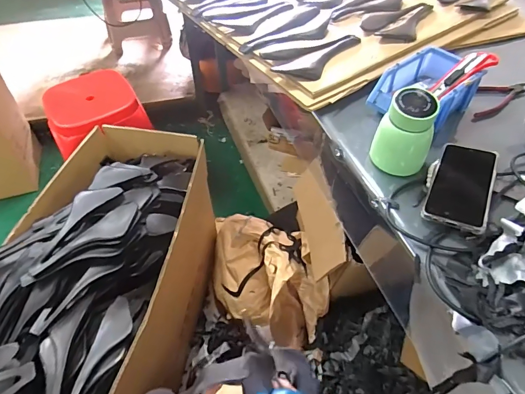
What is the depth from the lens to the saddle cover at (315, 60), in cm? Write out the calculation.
Edge pixels: (276, 72), (359, 38)
True size across the line of sight ≈ 18.2 cm
Size in the image = √((359 − 276)² + (72 − 38)²) = 90 px
Focal length ≈ 360 px
Distance from the camera = focal length × true size / size in the image = 360 × 18.2 / 90 = 72.8 cm
